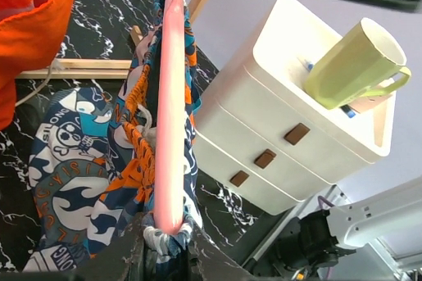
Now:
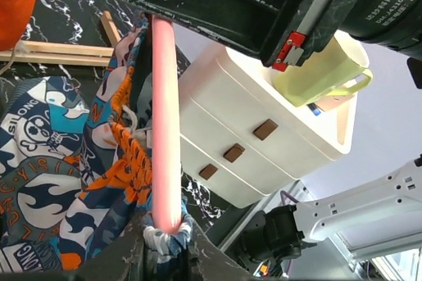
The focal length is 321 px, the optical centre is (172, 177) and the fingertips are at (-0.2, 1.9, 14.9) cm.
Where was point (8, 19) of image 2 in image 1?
[44, 39]
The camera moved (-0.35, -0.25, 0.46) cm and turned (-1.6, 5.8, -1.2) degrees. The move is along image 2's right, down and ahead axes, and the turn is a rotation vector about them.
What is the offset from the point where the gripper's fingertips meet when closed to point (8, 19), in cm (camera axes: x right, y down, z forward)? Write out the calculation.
Same point in image 1: (44, 39)
Lens distortion: small
With the camera's turn undone = (44, 39) rotated by (1.6, -5.8, 1.2) degrees = (6, 18)
Disparity in x = 6 - 8 = -2 px, too small to triangulate
Depth by eye ≈ 28.3 cm
Right of the camera ≈ -14.7 cm
Down from the camera ≈ -14.2 cm
From the fingertips = (right, down, depth) - fingertips = (-14.7, -14.2, 28.3) - (-0.2, 1.9, 14.9) = (-14.5, -16.1, 13.4) cm
Between the fingers? no
